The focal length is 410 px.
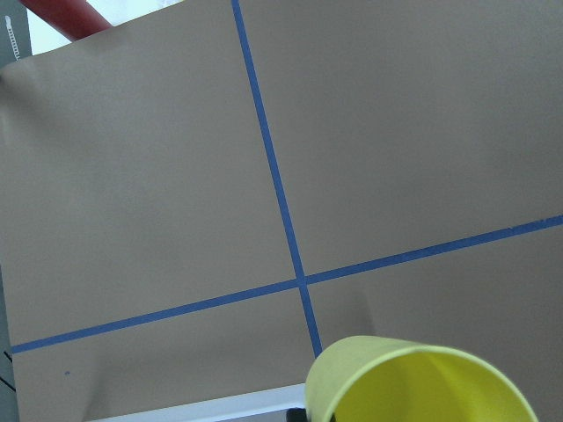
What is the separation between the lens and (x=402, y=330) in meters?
0.438

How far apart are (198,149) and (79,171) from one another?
167mm

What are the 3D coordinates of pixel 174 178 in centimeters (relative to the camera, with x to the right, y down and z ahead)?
(-13.4, -4.4, 51.0)

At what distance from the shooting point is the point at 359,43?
1.587ft

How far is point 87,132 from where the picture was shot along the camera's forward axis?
0.542 metres

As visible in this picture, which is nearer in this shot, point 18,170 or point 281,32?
point 281,32

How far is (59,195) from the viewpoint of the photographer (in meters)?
0.540

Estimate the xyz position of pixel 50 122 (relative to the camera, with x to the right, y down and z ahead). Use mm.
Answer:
(-314, -123, 555)

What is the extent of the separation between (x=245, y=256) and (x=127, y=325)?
0.171 metres

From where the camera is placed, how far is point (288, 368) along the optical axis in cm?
45.6

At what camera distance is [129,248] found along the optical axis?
511 millimetres

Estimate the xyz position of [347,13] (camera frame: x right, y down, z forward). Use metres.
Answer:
(0.079, -0.240, 0.491)

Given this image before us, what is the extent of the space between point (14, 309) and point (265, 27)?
1.594 feet

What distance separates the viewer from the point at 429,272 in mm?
439

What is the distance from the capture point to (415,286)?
44.1 centimetres

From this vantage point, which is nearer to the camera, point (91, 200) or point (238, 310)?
point (238, 310)

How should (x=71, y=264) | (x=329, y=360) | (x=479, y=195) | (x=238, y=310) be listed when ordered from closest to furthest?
(x=329, y=360), (x=479, y=195), (x=238, y=310), (x=71, y=264)

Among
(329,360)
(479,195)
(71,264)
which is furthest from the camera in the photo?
(71,264)

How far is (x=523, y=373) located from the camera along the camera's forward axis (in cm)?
41.1

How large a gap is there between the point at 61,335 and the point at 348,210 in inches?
15.41

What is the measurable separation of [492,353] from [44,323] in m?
0.529

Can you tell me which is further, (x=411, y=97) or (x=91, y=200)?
(x=91, y=200)

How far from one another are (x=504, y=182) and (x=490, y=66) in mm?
131
